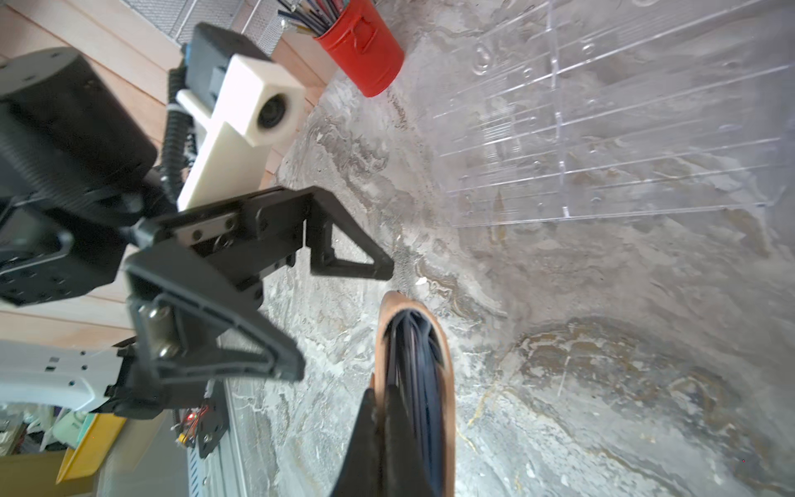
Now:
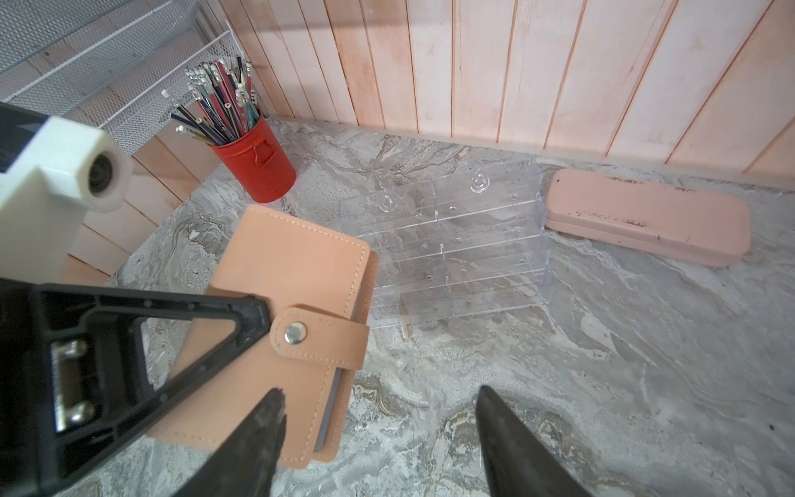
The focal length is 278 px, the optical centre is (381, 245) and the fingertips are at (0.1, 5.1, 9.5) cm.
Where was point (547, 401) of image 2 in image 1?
[703, 353]
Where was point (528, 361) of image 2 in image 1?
[686, 292]
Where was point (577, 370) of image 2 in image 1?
[793, 321]
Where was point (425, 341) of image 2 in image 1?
[519, 246]
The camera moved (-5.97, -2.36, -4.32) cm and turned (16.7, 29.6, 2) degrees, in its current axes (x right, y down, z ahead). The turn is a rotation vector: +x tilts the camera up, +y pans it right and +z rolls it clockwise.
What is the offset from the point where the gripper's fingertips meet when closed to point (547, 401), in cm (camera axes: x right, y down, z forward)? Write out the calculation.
Same point in image 1: (703, 353)
Lens distortion: small
Corrected for the turn = (703, 353) rotated by (-16.7, -29.6, -2) degrees = (503, 396)
Parallax in x = 503 − 547 = -44 px
Pixels from centre = 503 − 381 = 122 px
Depth = (focal length × move right − pixels from centre × move ahead) ÷ parallax = (278 × (-5.97) − 122 × (-4.32)) ÷ (-44) = (-1659.66 − (-527.04)) ÷ (-44) = -1132.62 ÷ (-44) = 25.7 cm
Right of the camera ≈ 15.4 cm
Down from the camera ≈ 13.5 cm
From the fingertips = (right, down, depth) − fingertips = (15.4, 13.5, 25.7) − (0.1, 5.1, 9.5) = (15.3, 8.4, 16.2) cm
Between the fingers? no
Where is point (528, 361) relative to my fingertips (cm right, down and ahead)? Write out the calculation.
Same point in image 1: (686, 292)
Lens distortion: small
Corrected for the turn = (686, 292) rotated by (-16.7, -29.6, -2) degrees = (484, 348)
Parallax in x = 484 − 528 = -44 px
Pixels from centre = 484 − 381 = 103 px
Depth = (focal length × move right − pixels from centre × move ahead) ÷ parallax = (278 × (-5.97) − 103 × (-4.32)) ÷ (-44) = (-1659.66 − (-444.96)) ÷ (-44) = -1214.7 ÷ (-44) = 27.6 cm
Right of the camera ≈ 14.6 cm
Down from the camera ≈ 10.8 cm
From the fingertips = (right, down, depth) − fingertips = (14.6, 10.8, 27.6) − (0.1, 5.1, 9.5) = (14.5, 5.7, 18.1) cm
Between the fingers? no
